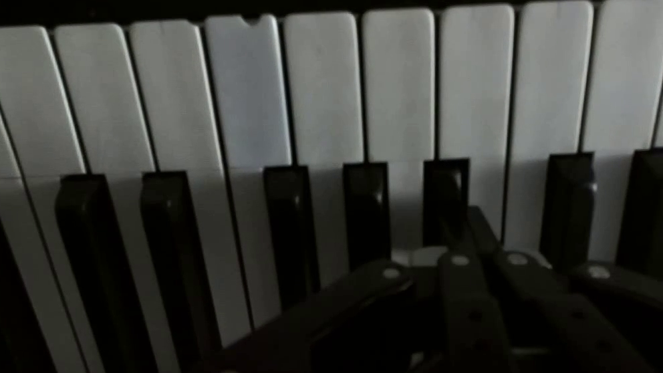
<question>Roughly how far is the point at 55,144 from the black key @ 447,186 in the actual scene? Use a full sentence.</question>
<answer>The Euclidean distance from the point at 55,144 to the black key @ 447,186 measures 13.2 centimeters.</answer>
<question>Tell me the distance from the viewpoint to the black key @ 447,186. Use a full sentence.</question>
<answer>Relative to the camera, the black key @ 447,186 sits at a depth of 16.2 centimeters.</answer>
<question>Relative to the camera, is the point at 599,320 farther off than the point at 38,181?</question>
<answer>No</answer>
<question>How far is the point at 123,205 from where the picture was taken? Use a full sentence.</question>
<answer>The camera's distance to the point at 123,205 comes out to 17.8 centimeters.</answer>
